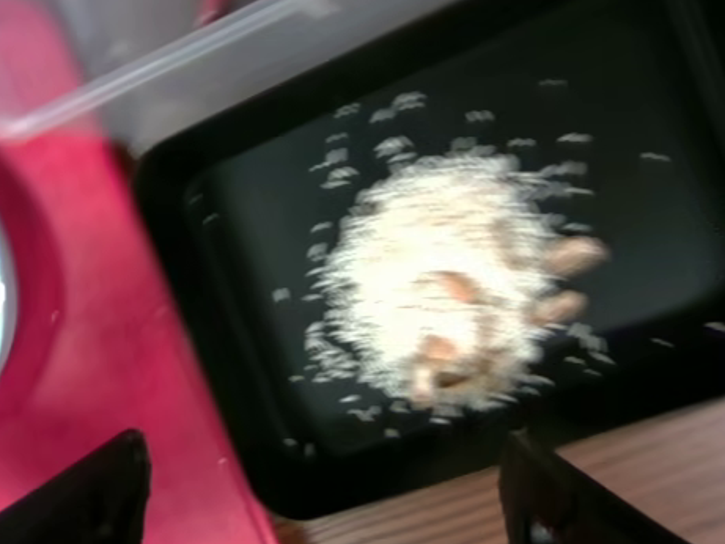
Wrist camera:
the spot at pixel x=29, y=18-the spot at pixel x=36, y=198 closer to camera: the spot at pixel x=29, y=18
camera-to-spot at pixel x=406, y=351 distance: 25.4 cm
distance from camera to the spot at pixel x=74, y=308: 26.9 cm
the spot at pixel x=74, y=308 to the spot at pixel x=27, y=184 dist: 7.2 cm
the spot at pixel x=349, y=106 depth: 24.7 cm
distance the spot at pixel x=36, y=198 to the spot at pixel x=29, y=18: 9.1 cm
